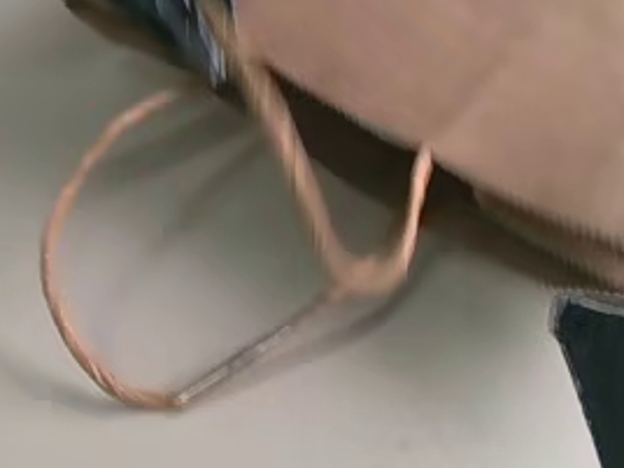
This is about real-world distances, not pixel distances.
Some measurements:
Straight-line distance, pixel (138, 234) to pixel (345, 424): 79 mm.
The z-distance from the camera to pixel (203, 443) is 225 mm.
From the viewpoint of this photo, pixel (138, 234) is 258 mm away.
